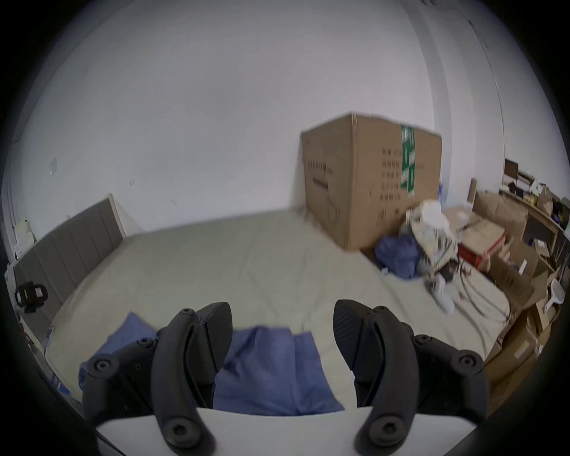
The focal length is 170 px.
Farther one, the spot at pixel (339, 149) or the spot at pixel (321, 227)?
The spot at pixel (321, 227)
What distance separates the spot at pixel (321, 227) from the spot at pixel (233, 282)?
0.516 metres
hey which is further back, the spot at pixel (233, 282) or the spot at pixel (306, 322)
The spot at pixel (233, 282)
